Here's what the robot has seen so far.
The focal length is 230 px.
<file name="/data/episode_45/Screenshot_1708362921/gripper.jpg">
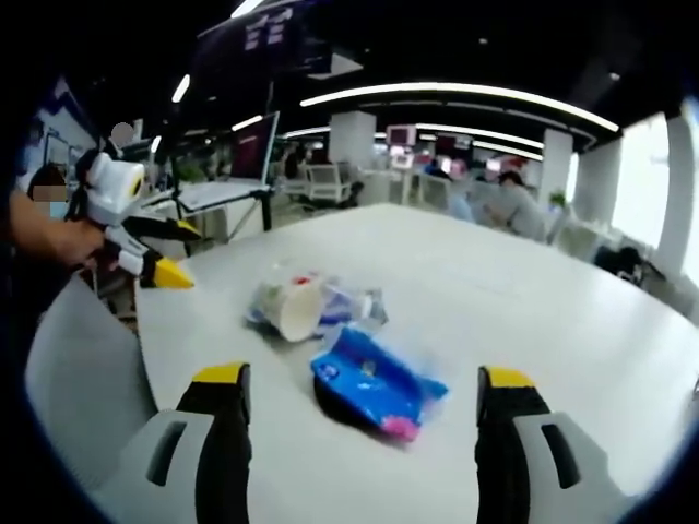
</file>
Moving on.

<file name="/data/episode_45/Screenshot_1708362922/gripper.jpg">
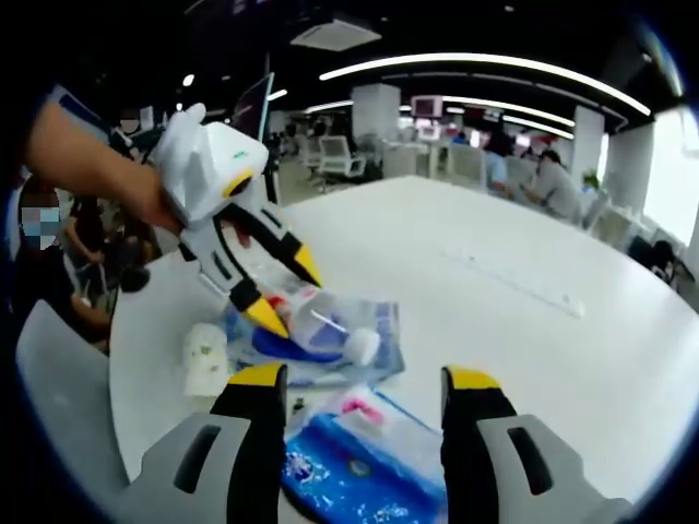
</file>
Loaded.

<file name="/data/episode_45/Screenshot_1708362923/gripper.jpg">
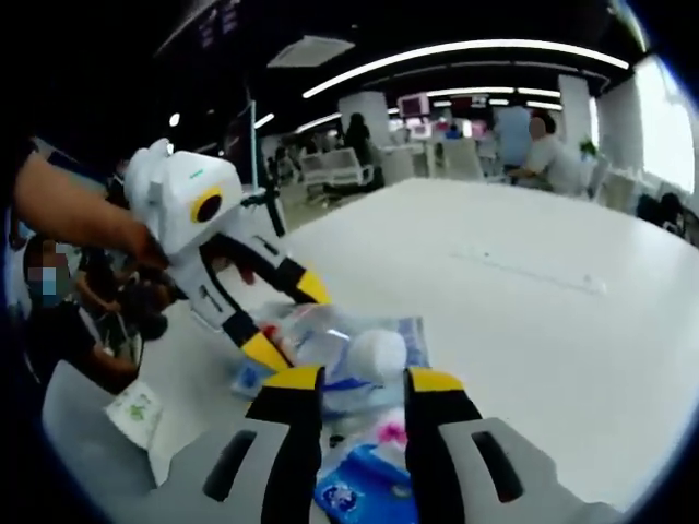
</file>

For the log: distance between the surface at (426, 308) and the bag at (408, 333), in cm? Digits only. 6.7
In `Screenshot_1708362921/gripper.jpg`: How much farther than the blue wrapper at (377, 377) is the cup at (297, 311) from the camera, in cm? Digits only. 5.9
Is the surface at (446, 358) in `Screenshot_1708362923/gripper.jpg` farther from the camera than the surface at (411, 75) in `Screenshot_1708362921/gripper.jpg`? no
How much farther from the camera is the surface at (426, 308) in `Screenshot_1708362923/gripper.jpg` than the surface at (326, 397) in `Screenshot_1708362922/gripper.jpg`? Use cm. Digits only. 10.5
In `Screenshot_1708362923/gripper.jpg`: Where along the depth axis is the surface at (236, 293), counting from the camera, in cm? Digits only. 41.1
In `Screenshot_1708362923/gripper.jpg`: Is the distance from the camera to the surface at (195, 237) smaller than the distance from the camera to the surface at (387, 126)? yes
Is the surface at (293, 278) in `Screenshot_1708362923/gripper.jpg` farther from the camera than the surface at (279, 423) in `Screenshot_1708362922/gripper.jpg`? yes
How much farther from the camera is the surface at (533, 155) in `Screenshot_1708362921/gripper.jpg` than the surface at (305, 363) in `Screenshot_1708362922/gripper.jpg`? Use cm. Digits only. 392.1
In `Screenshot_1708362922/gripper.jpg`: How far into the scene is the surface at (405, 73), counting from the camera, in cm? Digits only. 377.6
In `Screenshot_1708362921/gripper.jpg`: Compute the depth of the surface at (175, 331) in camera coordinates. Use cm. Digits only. 27.6
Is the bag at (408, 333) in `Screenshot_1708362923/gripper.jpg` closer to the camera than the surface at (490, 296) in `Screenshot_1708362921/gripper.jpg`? yes
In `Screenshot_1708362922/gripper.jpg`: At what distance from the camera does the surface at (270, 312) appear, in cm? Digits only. 18.7
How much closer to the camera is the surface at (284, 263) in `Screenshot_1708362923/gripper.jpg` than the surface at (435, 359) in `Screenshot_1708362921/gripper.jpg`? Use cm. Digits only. 9.2
